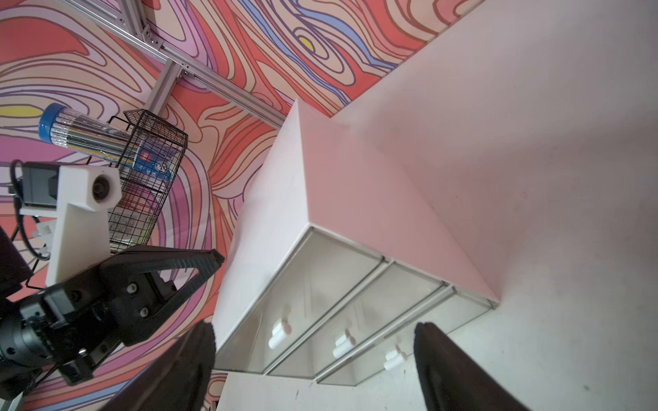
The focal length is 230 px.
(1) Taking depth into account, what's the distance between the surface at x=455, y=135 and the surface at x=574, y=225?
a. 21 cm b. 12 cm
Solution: b
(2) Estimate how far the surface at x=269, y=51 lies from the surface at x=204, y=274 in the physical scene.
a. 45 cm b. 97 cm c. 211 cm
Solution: a
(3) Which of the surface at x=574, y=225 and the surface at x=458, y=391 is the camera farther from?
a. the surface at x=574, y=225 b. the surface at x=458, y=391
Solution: a
